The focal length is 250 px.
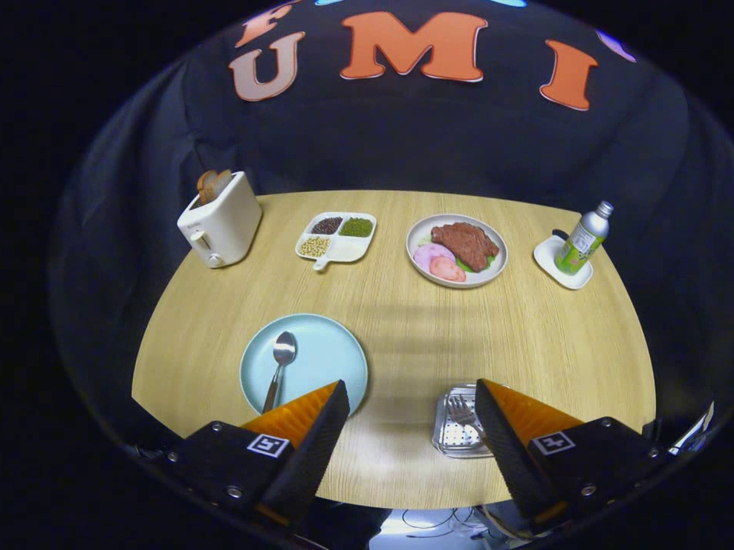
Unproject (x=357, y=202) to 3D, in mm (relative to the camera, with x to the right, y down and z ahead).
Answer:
(-30, -214, 627)

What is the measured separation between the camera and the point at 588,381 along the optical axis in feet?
0.783

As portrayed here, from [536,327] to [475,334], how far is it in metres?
0.108

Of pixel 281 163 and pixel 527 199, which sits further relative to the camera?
pixel 281 163

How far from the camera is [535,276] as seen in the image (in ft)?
1.294

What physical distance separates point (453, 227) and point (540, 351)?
32.1cm

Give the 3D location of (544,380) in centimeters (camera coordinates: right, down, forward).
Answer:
(25.1, 17.9, 26.5)

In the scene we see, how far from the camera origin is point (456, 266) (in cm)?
42.1

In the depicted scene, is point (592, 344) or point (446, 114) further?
point (446, 114)

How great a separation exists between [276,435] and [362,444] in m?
0.246

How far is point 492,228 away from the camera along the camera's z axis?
0.503 metres

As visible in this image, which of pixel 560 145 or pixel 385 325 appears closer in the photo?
pixel 385 325

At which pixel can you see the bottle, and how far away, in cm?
[584,240], 30.4 cm

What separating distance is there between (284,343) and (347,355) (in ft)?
0.338

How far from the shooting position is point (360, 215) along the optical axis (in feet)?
1.817

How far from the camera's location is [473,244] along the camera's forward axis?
428 millimetres

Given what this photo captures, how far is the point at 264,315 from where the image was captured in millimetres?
418

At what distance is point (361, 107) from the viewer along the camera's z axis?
0.516 metres
